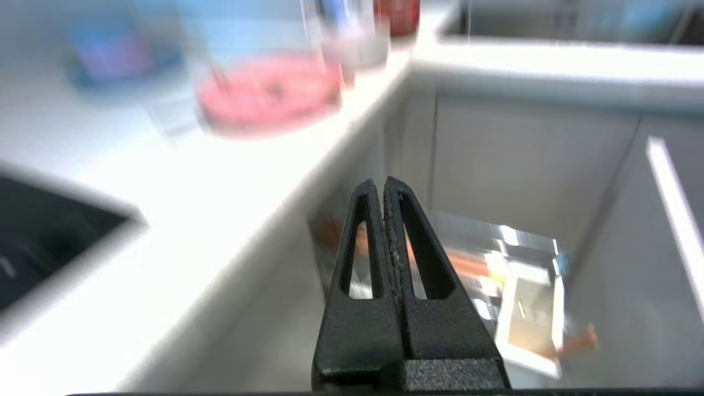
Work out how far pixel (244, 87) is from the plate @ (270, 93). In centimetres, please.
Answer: 4.9
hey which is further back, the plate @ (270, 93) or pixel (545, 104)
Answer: pixel (545, 104)
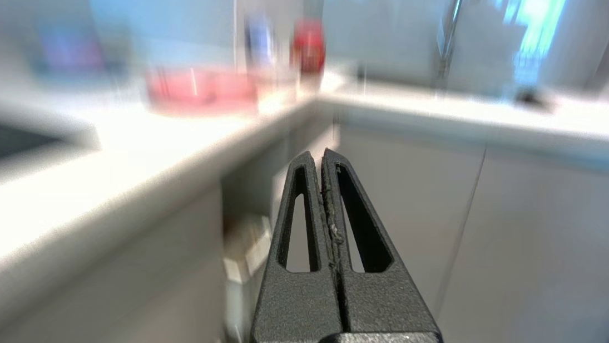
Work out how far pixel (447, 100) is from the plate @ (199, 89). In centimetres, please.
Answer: 50.5
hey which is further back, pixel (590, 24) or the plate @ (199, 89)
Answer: pixel (590, 24)
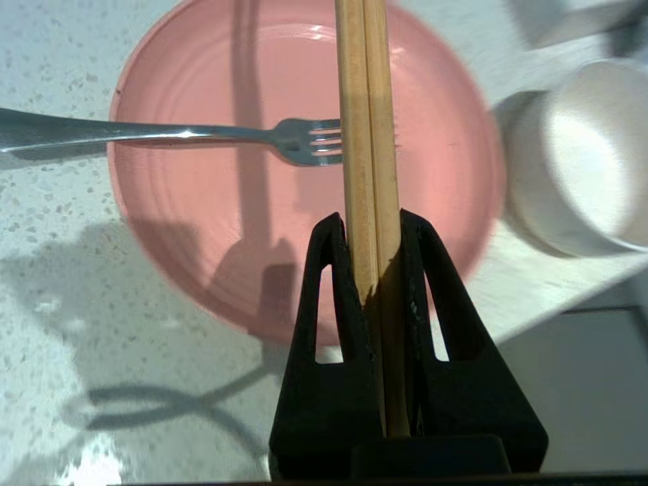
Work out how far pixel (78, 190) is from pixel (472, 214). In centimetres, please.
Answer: 21.0
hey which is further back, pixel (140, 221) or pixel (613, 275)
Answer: pixel (613, 275)
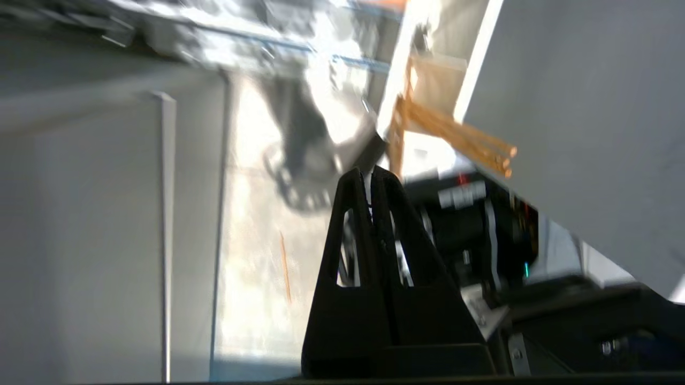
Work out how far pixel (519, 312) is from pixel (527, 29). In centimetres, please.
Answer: 32.1
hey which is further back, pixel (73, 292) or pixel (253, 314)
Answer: pixel (253, 314)
